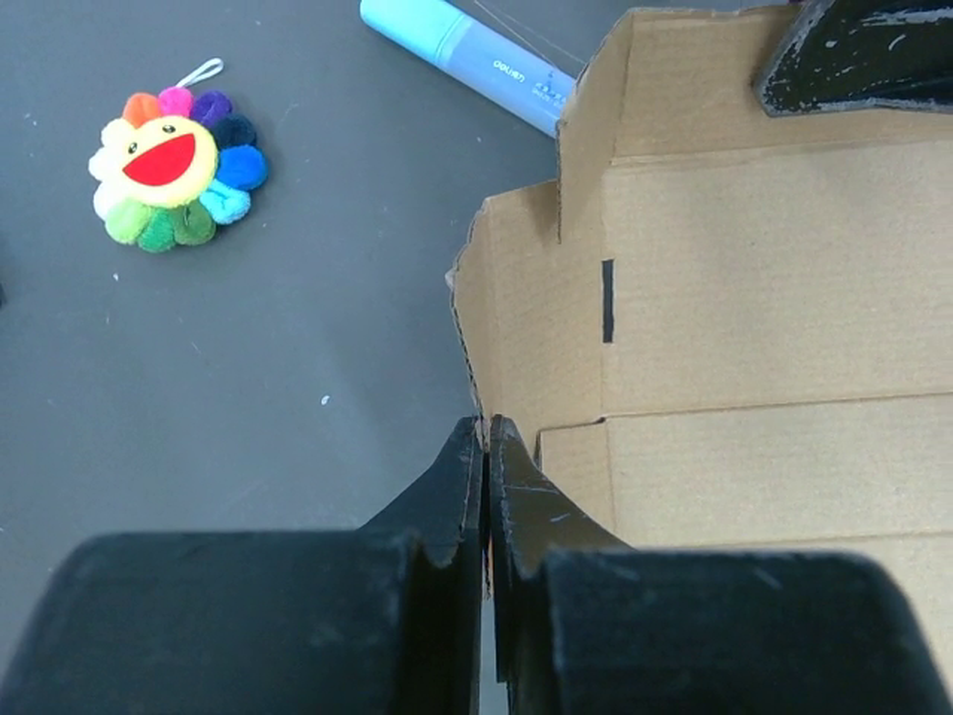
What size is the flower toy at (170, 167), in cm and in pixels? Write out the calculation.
Actual size ≈ 7.0 cm
Edge pixels: (93, 202), (254, 130)
Size in the image = sqrt((254 - 93)^2 + (202 - 130)^2) = 176 px
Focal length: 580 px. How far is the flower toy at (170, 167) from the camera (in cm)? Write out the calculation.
Depth = focal length * actual size / size in the image = 580 * 7.0 / 176 = 23.1 cm
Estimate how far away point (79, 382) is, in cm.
23.9
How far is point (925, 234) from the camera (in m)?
0.196
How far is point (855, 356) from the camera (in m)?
0.201
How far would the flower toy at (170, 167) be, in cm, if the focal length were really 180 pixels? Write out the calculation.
Depth = focal length * actual size / size in the image = 180 * 7.0 / 176 = 7.2 cm
